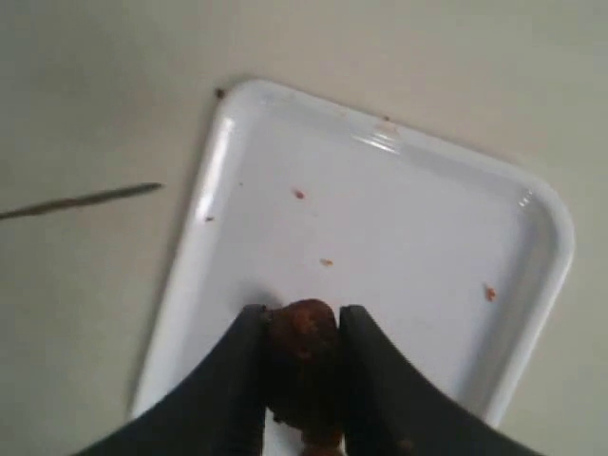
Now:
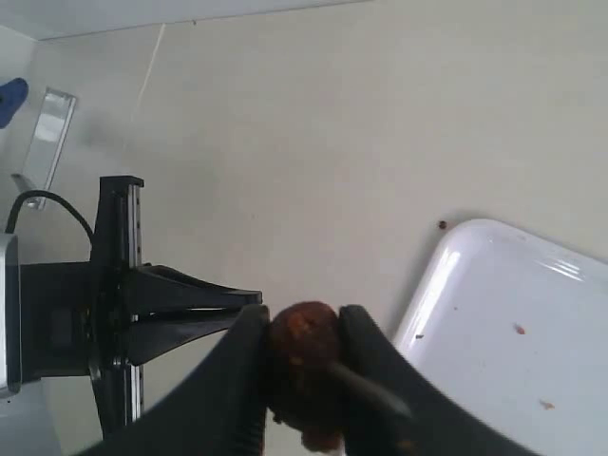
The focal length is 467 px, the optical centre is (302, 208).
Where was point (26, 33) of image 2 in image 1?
out of view
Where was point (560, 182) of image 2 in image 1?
[326, 31]
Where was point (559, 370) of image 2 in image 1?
[334, 225]
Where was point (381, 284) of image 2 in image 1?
[165, 171]
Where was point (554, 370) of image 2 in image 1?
[330, 226]
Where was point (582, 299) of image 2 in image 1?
[350, 152]
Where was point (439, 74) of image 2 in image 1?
out of view
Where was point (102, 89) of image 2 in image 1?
out of view
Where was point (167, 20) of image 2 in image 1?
out of view
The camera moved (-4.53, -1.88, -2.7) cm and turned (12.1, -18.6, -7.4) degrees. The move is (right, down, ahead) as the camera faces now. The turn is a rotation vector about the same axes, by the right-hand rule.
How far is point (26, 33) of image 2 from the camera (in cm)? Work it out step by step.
In image 1: out of view, so can't triangulate
Depth: about 168.6 cm
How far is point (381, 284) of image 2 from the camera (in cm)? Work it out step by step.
In image 1: (165, 171)
Lens distortion: small
With the camera's turn undone = (165, 171) rotated by (-12.1, 18.6, 7.4) degrees = (320, 263)
Disparity in x = 320 - 381 = -61 px
Pixels from centre = 320 - 302 = 18 px
Depth = (focal length * move right - pixels from centre * move ahead) / disparity = (467 * (-4.53) - 18 * (-2.7)) / (-61) = (-2115.51 - (-48.6)) / (-61) = -2066.91 / (-61) = 33.9 cm
